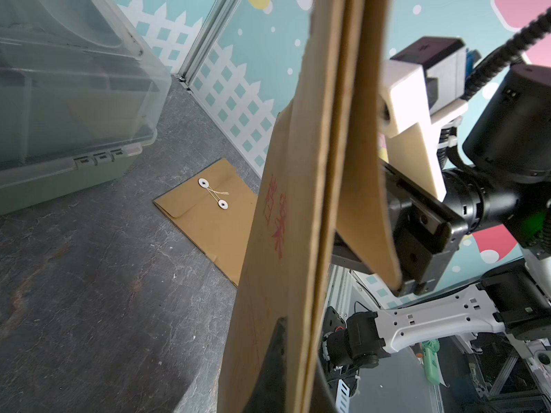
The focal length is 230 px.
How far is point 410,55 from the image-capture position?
11.9 centimetres

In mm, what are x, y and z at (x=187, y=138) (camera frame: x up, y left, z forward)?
(159, 216, 583)

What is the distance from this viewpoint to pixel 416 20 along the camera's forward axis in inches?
18.88

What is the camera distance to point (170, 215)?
1.454ft

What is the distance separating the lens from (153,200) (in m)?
0.44

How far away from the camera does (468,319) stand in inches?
15.01

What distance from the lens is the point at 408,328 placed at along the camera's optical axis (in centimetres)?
42.2

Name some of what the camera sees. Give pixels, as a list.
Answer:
- clear plastic box (45, 107)

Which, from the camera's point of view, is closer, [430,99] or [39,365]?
[430,99]

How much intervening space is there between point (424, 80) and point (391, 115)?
20 mm

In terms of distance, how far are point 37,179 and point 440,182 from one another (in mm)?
358

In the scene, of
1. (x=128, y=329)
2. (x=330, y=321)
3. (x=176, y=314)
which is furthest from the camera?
(x=330, y=321)

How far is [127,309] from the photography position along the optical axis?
334mm

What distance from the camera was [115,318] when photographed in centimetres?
32.0

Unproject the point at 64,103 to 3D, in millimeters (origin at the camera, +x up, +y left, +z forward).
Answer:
(91, 195, 226)

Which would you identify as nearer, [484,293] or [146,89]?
[146,89]

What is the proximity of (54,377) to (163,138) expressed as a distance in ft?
1.35

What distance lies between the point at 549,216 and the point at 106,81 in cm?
41.2
